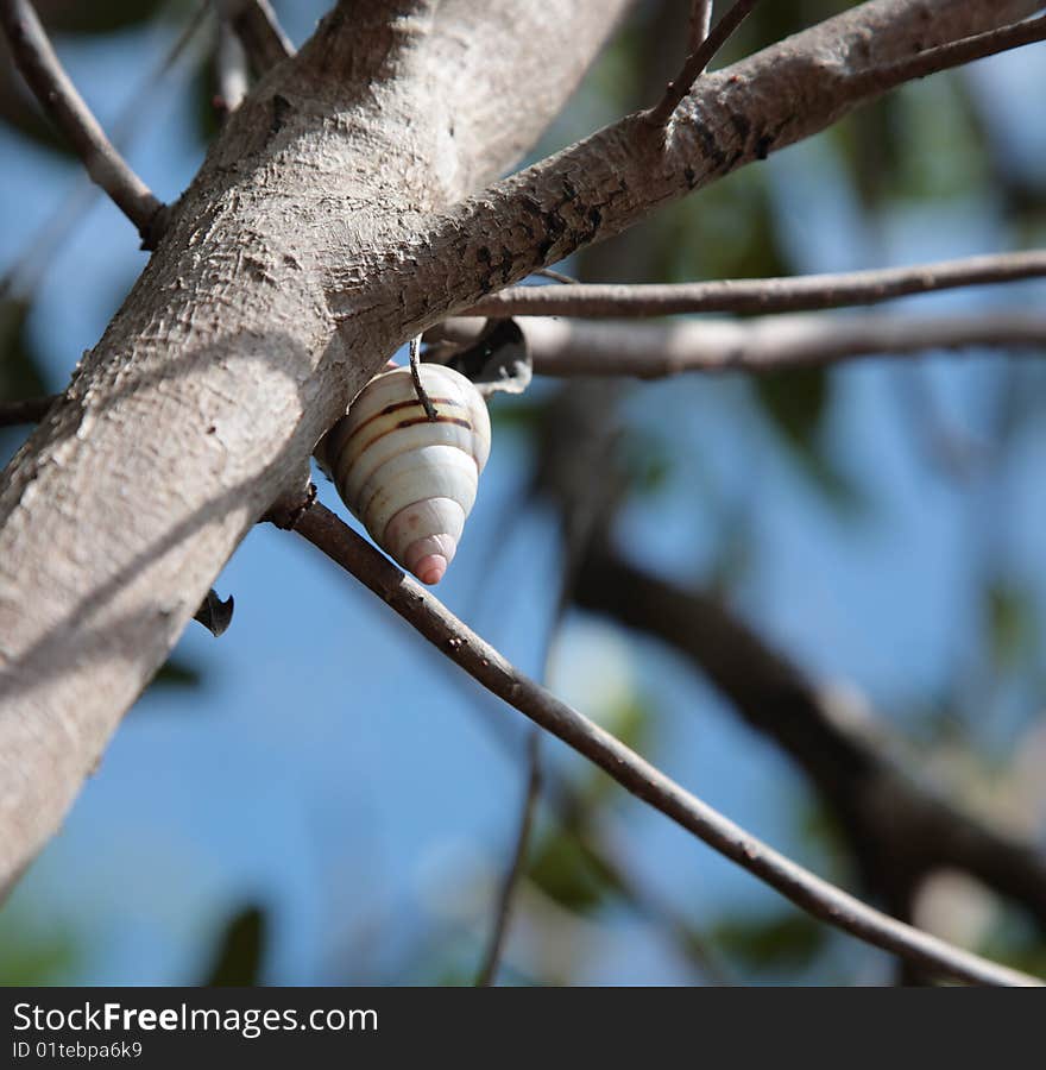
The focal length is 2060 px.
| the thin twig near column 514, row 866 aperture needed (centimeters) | 0.3 |
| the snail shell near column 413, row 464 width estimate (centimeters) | 3.4 |
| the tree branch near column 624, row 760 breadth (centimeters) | 0.7 |
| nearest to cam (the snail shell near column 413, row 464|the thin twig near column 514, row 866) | snail shell |
